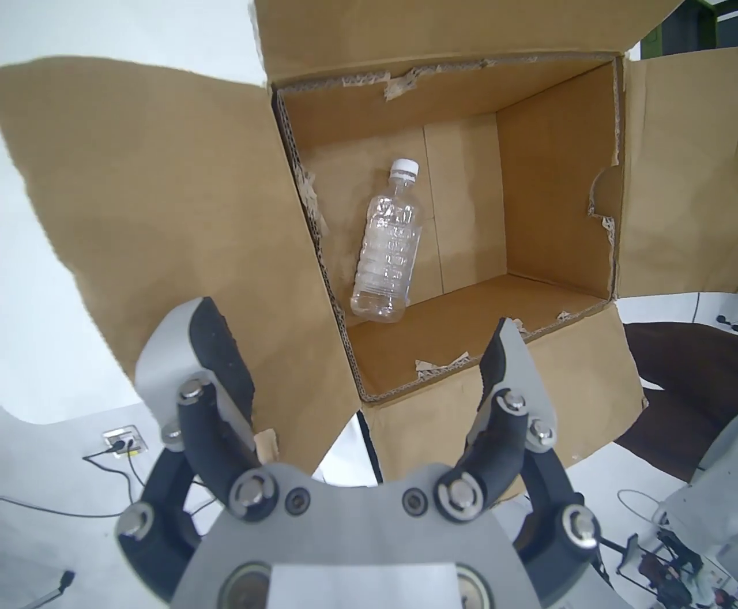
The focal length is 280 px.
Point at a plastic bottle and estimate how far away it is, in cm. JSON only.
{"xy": [393, 214], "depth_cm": 31.0}
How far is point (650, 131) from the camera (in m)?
0.224
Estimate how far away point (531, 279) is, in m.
0.389
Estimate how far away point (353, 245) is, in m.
0.350
